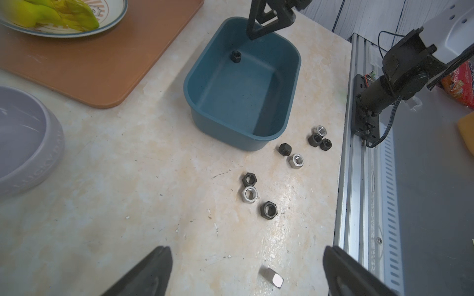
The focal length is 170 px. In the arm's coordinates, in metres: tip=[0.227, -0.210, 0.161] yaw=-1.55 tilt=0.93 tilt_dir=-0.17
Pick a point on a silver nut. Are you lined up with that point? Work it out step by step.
Silver nut: pixel (297, 161)
Spot straight below the gripper: (216, 244)
Error right in the picture ≈ 0.142 m
Error up in the picture ≈ 0.128 m
Picture right, in the arm's axes = (cos(yaw), sin(yaw)) = (cos(-1.55), sin(-1.55)) = (0.021, -1.000)
Picture up, in the arm's axes = (-sin(yaw), cos(yaw)) = (1.000, 0.021)
Move = error right * picture right + error up * picture up = 0.142 * (0.021, -1.000) + 0.128 * (1.000, 0.021) = (0.131, -0.139) m
Goal = tip + move = (0.227, -0.210) + (0.131, -0.139) = (0.358, -0.349) m
Length of the move = sqrt(0.131^2 + (-0.139)^2) = 0.191 m
Lined up (within 0.02 m)? 0.191 >= 0.02, so no
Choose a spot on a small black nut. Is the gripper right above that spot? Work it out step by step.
Small black nut: pixel (285, 148)
Spot straight below the gripper: (216, 244)
Error right in the picture ≈ 0.111 m
Error up in the picture ≈ 0.142 m
Picture right, in the arm's axes = (cos(yaw), sin(yaw)) = (cos(-1.55), sin(-1.55)) = (0.021, -1.000)
Picture up, in the arm's axes = (-sin(yaw), cos(yaw)) = (1.000, 0.021)
Move = error right * picture right + error up * picture up = 0.111 * (0.021, -1.000) + 0.142 * (1.000, 0.021) = (0.144, -0.108) m
Goal = tip + move = (0.227, -0.210) + (0.144, -0.108) = (0.371, -0.318) m
Length of the move = sqrt(0.144^2 + (-0.108)^2) = 0.180 m
Lined up (within 0.02 m)? 0.180 >= 0.02, so no
